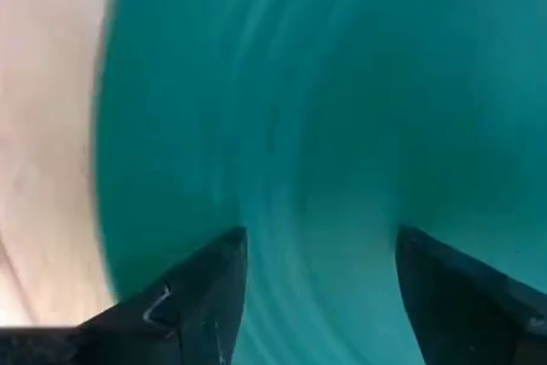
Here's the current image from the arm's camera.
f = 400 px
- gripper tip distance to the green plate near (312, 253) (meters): 0.01
